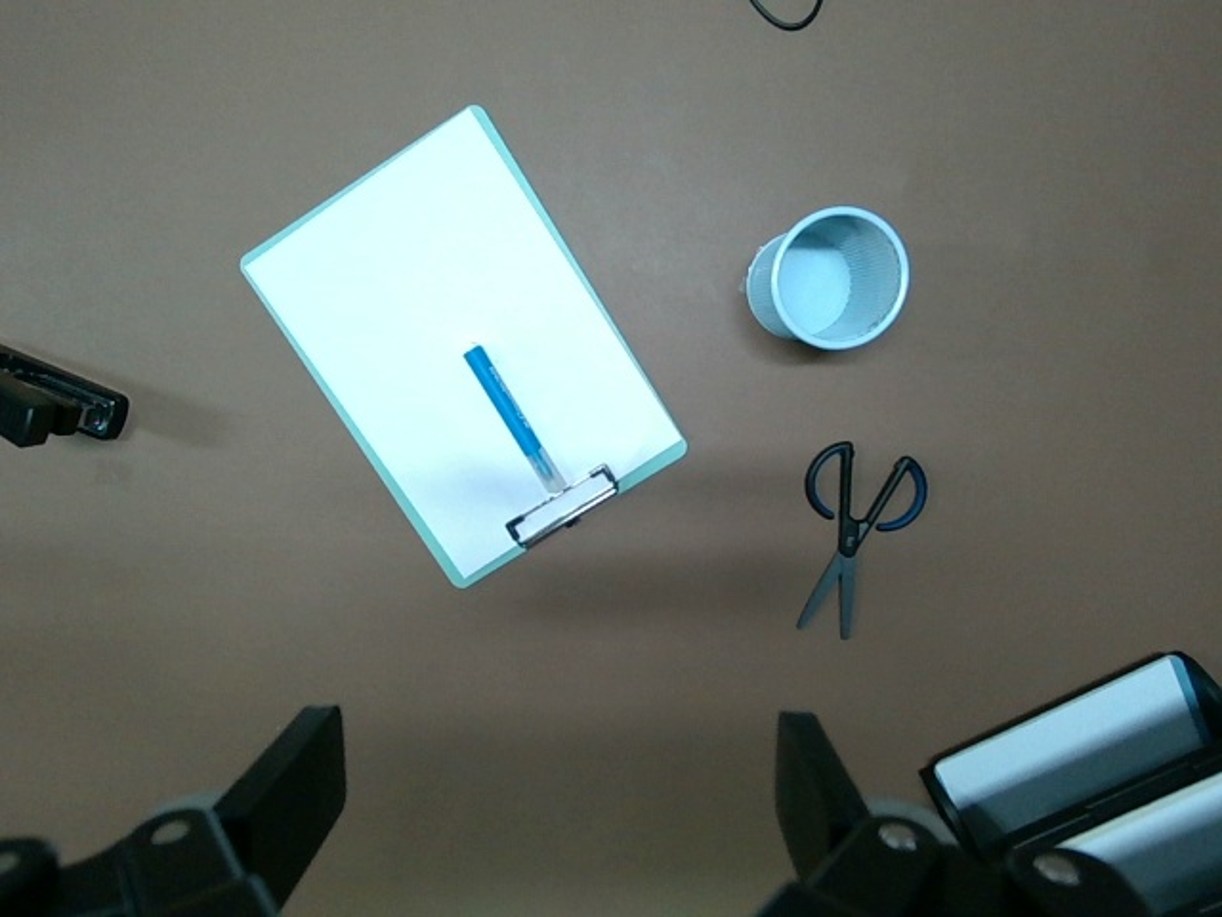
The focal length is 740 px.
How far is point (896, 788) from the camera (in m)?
0.633
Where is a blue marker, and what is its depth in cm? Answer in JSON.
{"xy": [493, 386], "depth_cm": 56.6}
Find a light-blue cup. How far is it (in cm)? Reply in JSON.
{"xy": [825, 285], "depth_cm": 56.7}
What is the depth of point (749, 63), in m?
0.547
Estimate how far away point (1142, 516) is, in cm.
59.9
